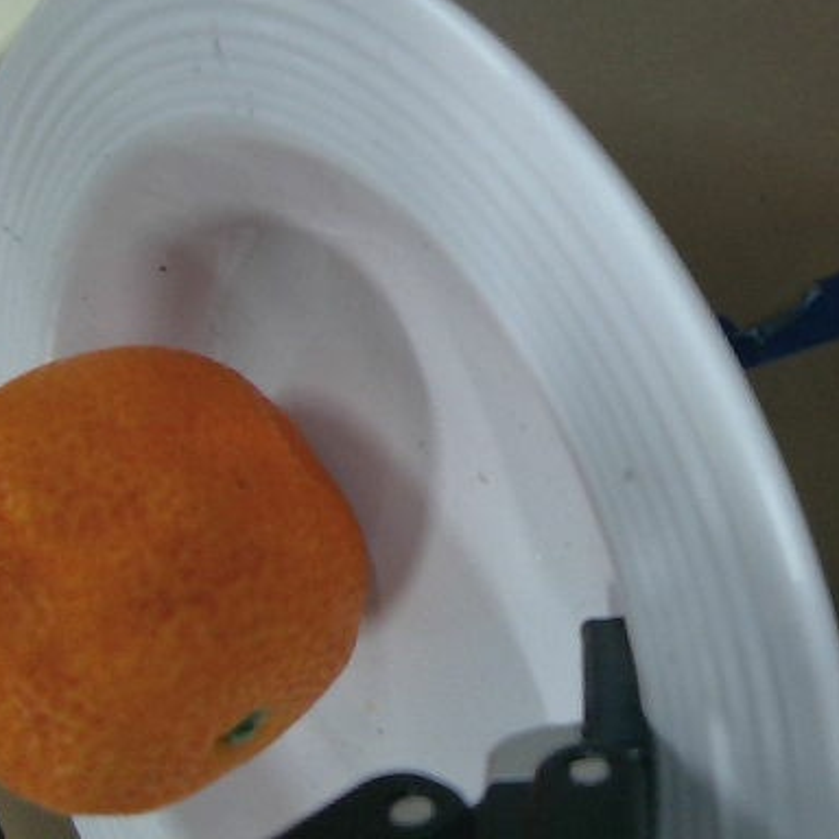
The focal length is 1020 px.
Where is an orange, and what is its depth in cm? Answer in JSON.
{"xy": [138, 564], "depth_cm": 15.7}
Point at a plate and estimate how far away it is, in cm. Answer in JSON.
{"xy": [254, 151], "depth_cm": 15.8}
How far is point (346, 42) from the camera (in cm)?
13.2
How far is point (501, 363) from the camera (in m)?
0.161
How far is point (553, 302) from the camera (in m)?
0.120
